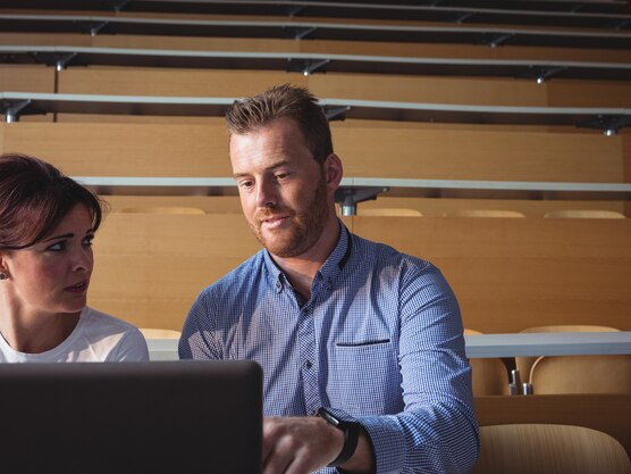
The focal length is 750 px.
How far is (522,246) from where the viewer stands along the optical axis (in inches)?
79.3

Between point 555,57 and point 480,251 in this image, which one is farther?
point 555,57

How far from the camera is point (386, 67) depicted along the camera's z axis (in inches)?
130

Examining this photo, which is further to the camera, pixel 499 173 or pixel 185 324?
pixel 499 173

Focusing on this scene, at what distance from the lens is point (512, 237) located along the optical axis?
2021 millimetres

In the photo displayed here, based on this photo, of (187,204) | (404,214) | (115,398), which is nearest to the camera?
(115,398)

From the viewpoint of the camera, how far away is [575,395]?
3.69 ft

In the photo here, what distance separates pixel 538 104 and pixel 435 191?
1285mm

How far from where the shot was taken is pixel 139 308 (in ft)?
6.20

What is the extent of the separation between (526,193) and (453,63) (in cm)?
115

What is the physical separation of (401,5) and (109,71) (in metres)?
1.83

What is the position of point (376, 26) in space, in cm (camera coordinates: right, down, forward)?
(29, -100, 355)

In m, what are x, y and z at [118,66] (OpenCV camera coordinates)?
(-0.85, -0.74, 3.21)

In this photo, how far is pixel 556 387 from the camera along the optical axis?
51.2 inches

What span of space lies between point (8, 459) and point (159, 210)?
6.64ft

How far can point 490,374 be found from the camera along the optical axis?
52.6 inches

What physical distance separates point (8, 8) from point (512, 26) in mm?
2652

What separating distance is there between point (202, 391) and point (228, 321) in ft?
1.67

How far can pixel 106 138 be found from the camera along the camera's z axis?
248 centimetres

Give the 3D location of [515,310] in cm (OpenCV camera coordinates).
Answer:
(52, 19, 196)

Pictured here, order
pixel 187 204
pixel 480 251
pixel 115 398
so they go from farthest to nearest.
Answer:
pixel 187 204 > pixel 480 251 > pixel 115 398

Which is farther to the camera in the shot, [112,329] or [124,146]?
[124,146]

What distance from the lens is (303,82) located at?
303 centimetres
